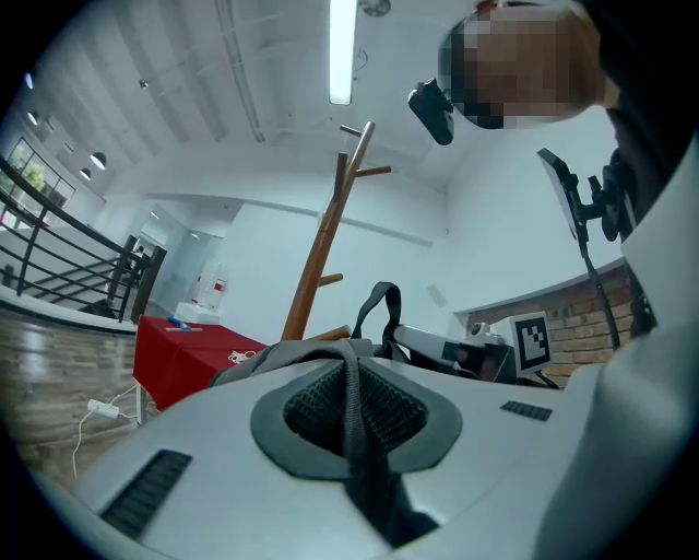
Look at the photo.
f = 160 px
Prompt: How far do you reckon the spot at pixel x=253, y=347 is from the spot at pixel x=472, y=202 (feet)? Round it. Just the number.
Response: 7

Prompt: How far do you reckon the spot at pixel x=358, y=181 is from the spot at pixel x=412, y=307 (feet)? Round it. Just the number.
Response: 5

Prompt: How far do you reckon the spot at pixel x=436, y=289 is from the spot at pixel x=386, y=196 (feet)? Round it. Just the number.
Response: 4

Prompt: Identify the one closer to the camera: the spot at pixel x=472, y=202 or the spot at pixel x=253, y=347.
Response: spot at pixel x=253, y=347

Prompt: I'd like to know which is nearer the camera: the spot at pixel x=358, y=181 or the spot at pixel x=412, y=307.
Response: spot at pixel x=412, y=307

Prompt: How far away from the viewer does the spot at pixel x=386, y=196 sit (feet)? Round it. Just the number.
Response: 6

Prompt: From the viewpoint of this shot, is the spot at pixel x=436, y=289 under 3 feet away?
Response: No

